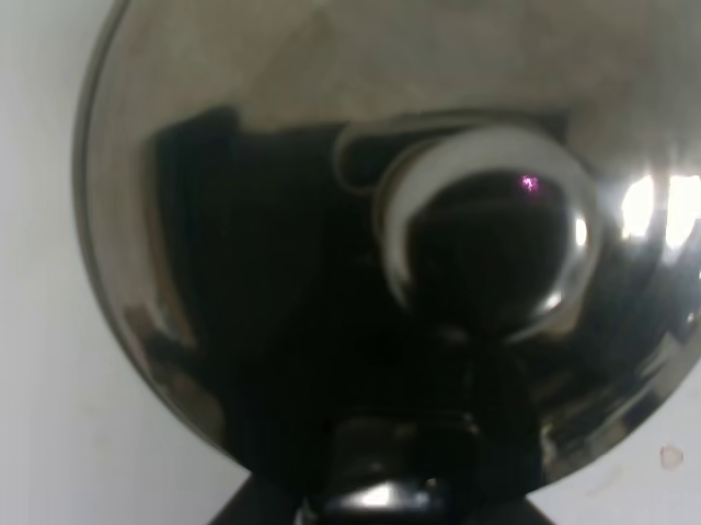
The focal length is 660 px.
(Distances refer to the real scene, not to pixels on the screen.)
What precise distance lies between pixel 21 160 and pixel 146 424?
0.091 metres

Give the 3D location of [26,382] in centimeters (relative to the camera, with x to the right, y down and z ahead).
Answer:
(-10.4, 3.6, 21.1)

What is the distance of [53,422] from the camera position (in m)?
0.214

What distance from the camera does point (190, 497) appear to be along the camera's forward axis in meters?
0.221

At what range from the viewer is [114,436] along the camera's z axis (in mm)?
216

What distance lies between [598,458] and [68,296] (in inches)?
7.18

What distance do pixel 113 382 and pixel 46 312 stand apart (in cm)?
3.0

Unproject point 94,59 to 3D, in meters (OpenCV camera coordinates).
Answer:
(-0.079, -0.063, 0.203)

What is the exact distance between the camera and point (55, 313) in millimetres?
210

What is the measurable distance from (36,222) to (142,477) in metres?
0.088

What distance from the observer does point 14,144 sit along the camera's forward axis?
204mm

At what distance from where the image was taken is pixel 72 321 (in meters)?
0.211

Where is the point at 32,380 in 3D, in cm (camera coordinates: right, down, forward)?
(-10.2, 3.6, 21.2)

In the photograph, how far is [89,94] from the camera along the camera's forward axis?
0.203 m

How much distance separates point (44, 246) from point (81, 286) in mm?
16

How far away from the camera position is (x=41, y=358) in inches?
8.31

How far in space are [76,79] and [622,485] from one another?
22.5cm

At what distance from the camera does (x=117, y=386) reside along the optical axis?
215mm
